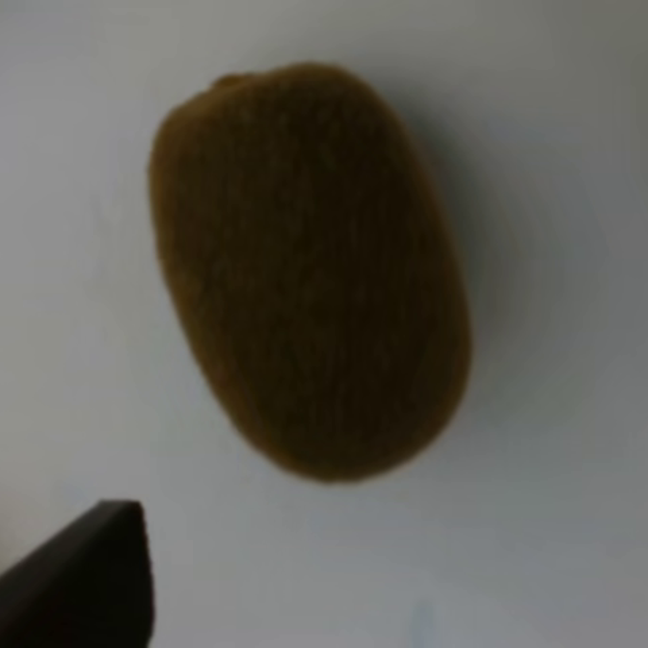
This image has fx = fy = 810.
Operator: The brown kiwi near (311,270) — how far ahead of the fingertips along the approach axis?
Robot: The brown kiwi near (311,270): 3.2 centimeters.
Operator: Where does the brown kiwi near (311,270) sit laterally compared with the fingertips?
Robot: Close to 2.1 centimeters to the left.
